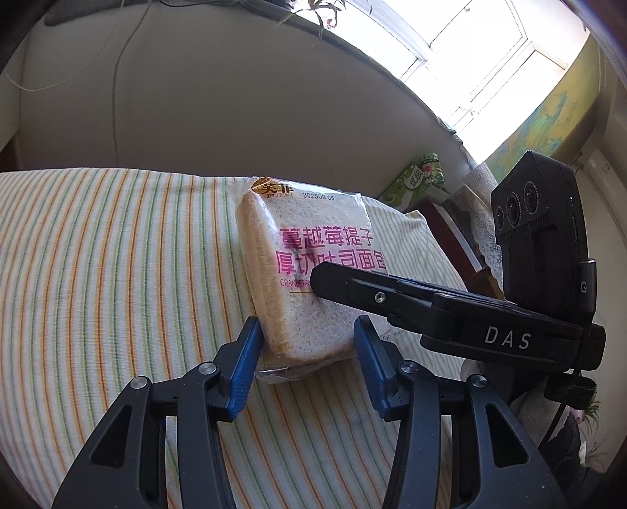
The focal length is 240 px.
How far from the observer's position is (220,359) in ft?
0.268

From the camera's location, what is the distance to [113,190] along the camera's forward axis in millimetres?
127

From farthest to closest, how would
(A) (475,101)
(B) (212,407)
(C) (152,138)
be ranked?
(A) (475,101) > (C) (152,138) > (B) (212,407)

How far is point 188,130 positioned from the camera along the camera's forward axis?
412 millimetres

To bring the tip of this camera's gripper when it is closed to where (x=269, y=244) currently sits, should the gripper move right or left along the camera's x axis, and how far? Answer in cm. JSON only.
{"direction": "left", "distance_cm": 2.0}

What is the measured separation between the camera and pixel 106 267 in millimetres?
103

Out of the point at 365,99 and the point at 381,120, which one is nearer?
the point at 365,99

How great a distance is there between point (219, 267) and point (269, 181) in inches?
2.46

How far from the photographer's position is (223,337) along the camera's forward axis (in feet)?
0.405

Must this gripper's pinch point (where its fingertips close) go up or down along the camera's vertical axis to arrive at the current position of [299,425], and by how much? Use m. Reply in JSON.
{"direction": "down", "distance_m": 0.058}

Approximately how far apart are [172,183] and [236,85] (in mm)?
358

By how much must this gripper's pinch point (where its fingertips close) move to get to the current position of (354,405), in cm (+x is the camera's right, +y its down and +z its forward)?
(3.0, 6.0, 0.5)

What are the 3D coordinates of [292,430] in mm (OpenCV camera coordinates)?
(-9, 94, 109)

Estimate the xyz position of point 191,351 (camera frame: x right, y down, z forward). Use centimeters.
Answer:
(-6.1, 4.8, 10.9)

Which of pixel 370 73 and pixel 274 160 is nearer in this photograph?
pixel 370 73

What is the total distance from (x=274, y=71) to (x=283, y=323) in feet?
1.610

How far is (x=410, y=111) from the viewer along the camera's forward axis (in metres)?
0.558

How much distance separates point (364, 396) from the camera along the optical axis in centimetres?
14.2

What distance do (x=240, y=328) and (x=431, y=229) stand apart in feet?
2.638

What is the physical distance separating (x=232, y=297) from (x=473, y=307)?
0.125 meters

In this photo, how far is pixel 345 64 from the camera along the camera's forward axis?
400 mm

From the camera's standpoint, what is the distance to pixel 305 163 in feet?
2.054

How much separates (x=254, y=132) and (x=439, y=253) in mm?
455

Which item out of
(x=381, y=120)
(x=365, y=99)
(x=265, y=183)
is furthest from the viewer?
(x=381, y=120)

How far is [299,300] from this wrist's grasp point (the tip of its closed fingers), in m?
0.021

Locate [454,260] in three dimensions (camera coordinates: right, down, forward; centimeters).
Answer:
(49.3, 0.0, 71.1)

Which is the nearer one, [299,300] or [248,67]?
[299,300]
